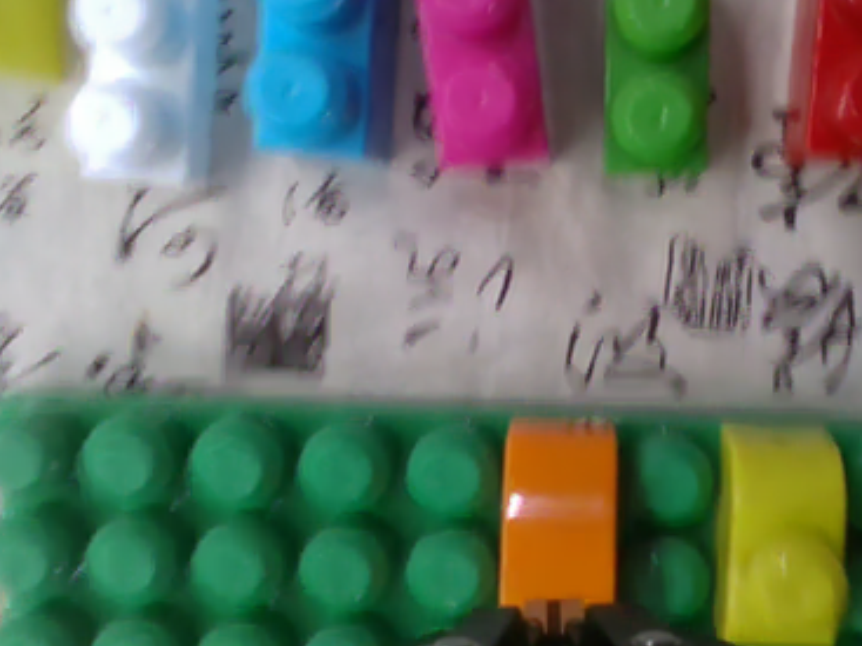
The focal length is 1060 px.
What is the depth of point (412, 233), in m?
0.335
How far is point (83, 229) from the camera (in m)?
0.337
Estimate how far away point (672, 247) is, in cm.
33.5
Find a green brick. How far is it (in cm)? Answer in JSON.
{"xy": [654, 57], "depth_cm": 30.2}
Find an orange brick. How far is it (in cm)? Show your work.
Position in the image: (560, 510)
Edge pixels: (500, 513), (615, 516)
Apparent size = sqrt((615 - 500)^2 + (516 - 513)^2) = 115 px
Real size: about 3.2 cm
Depth = focal length * real size / apparent size = 1060 * 3.2 / 115 = 29.5 cm
